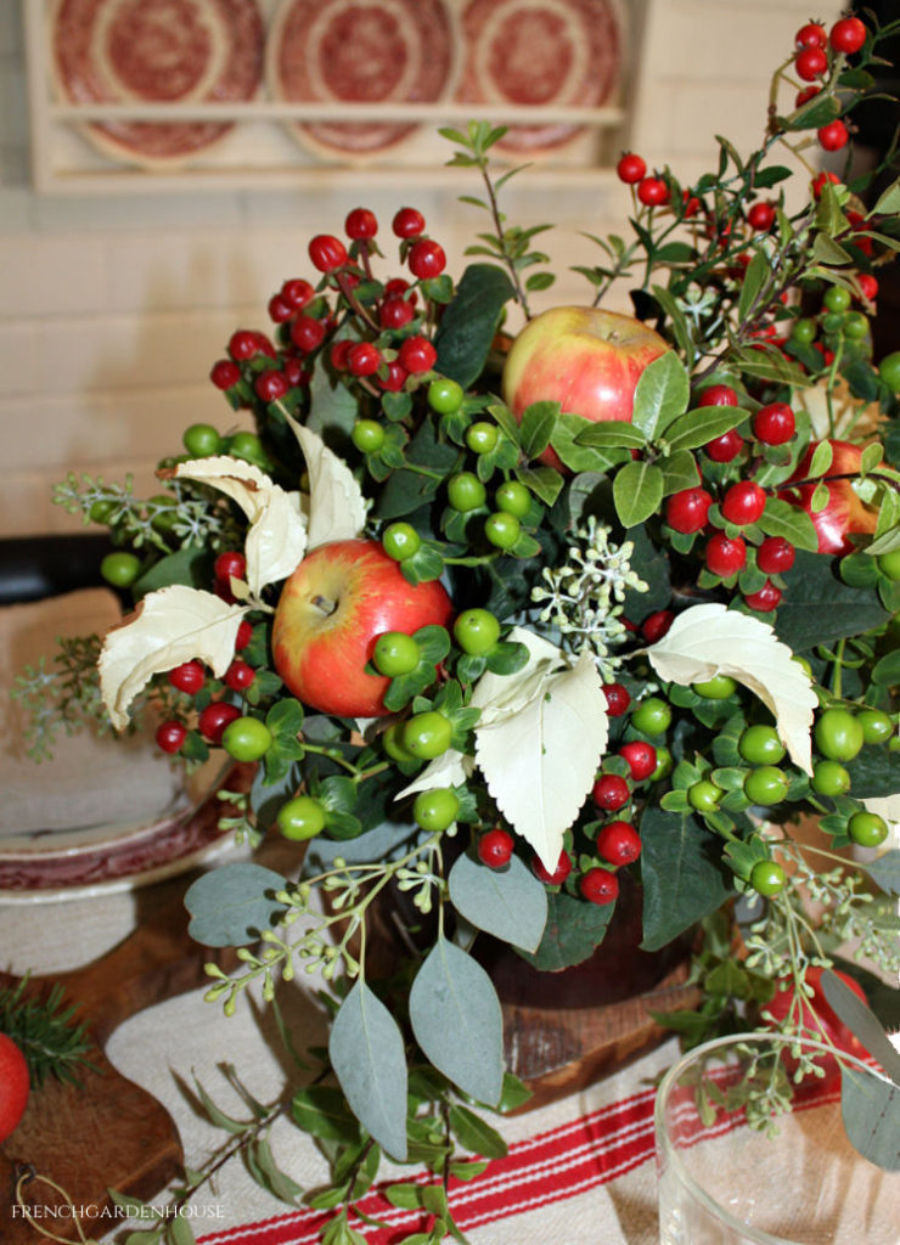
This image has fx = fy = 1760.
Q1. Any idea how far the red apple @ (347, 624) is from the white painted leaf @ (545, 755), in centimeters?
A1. roughly 10.6 centimetres

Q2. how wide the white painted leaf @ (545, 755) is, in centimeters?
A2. roughly 4.8 centimetres

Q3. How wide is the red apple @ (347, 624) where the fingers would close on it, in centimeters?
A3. roughly 7.1 centimetres

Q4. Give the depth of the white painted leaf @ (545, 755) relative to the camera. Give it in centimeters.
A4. roughly 67.4 centimetres

